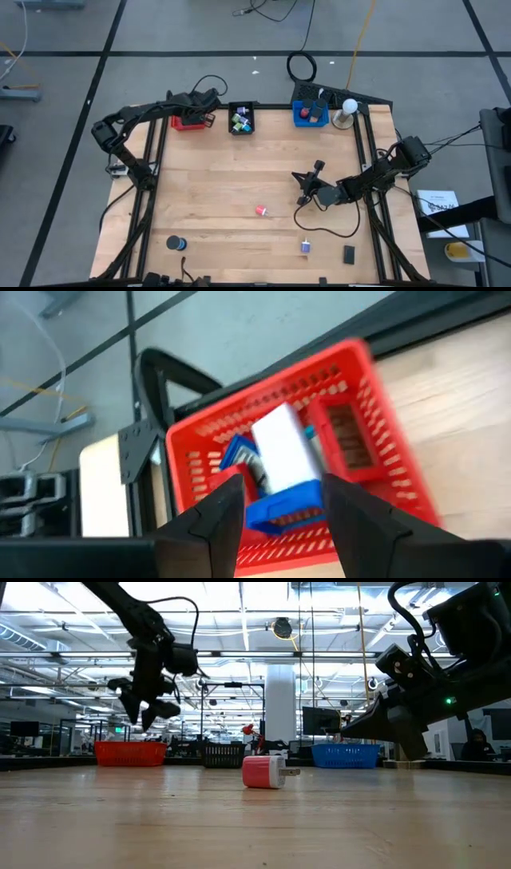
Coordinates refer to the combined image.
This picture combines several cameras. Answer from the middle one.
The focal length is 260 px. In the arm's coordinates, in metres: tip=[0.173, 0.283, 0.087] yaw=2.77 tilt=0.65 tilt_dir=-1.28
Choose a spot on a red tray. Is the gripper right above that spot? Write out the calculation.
Red tray: pixel (359, 364)
Where the gripper would land: (306, 481)
Gap right in the image ~ 0.033 m
Gap up in the image ~ 0.062 m
Image right, in the arm's axes = (cos(yaw), sin(yaw)) = (cos(2.77), sin(2.77)) = (-0.932, 0.363)
Image up, in the arm's axes = (-sin(yaw), cos(yaw)) = (-0.363, -0.932)
Move = gap right * image right + gap up * image up = 0.033 * (-0.932, 0.363) + 0.062 * (-0.363, -0.932) = (-0.053, -0.046) m
Goal = tip + move = (0.173, 0.283) + (-0.053, -0.046) = (0.120, 0.237) m
Distance to move = sqrt((-0.053)**2 + (-0.046)**2) = 0.070 m
Lined up (within 0.02 m)? 0.070 >= 0.02, so no
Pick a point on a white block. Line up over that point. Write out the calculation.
White block: pixel (283, 451)
Where the gripper would land: (306, 481)
Gap right in the image ~ -0.019 m
Gap up in the image ~ 0.019 m
Image right, in the arm's axes = (cos(yaw), sin(yaw)) = (cos(2.77), sin(2.77)) = (-0.932, 0.363)
Image up, in the arm's axes = (-sin(yaw), cos(yaw)) = (-0.363, -0.932)
Move = gap right * image right + gap up * image up = -0.019 * (-0.932, 0.363) + 0.019 * (-0.363, -0.932) = (0.011, -0.025) m
Goal = tip + move = (0.173, 0.283) + (0.011, -0.025) = (0.184, 0.258) m
Distance to move = sqrt(0.011**2 + (-0.025)**2) = 0.027 m
Already lined up (within 0.02 m)? 0.027 >= 0.02, so no
